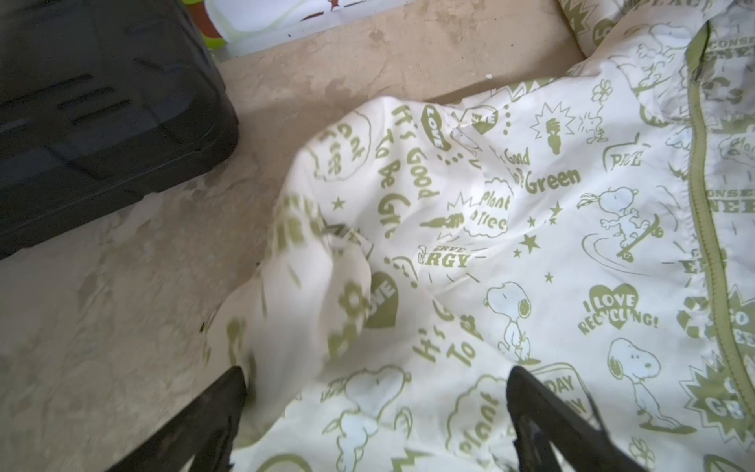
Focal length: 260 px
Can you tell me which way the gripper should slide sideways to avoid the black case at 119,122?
Right
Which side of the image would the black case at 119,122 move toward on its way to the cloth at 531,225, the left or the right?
Right
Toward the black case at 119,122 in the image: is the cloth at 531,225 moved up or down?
Up
